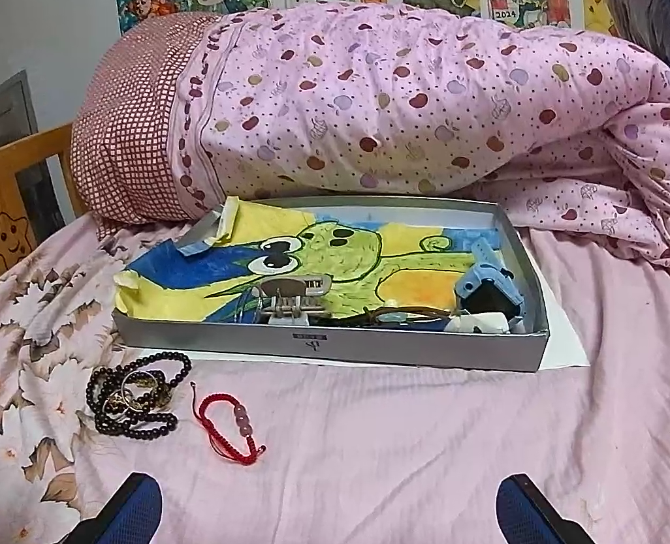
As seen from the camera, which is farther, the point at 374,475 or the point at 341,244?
the point at 341,244

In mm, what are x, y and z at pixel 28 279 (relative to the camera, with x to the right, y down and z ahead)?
(-424, -16, 444)

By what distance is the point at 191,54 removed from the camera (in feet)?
1.64

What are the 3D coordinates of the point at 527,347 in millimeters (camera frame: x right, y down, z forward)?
(127, 44, 239)

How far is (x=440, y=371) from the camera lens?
0.26 metres

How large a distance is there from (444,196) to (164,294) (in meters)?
0.33

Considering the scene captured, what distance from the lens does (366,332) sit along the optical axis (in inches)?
10.07

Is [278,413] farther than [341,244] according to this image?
No

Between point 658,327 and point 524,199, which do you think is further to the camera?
point 524,199

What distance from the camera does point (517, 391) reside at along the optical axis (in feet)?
0.76

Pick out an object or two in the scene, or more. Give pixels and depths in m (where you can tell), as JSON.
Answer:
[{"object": "rolled pink quilt", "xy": [434, 104], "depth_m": 0.379}, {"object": "grey shallow box", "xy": [336, 349], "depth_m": 0.269}, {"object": "black bead necklace", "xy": [134, 394]}, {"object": "red cord bracelet", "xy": [228, 430]}]

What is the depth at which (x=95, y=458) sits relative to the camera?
0.20m

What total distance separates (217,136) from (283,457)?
1.215 feet

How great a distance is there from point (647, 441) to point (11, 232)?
2.606ft

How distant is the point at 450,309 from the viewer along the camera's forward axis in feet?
1.05

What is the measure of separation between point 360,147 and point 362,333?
241 mm

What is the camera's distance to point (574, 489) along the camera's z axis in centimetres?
15.7

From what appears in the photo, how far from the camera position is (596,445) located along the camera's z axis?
17.8cm
